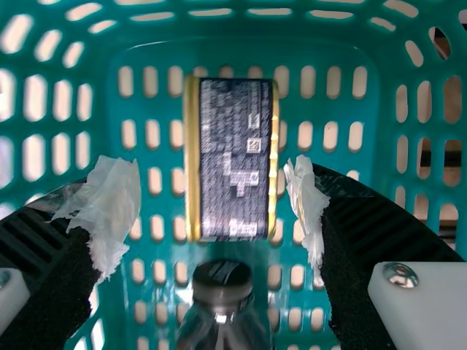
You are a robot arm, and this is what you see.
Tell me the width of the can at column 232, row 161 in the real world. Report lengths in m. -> Somewhere near 0.051 metres.
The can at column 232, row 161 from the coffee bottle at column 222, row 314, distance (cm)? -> Straight line: 9.5 centimetres.
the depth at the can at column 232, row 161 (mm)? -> Around 155 millimetres.
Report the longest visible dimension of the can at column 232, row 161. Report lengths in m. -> Somewhere around 0.088 metres.
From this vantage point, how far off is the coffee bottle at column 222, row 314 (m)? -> Looks like 0.173 metres.
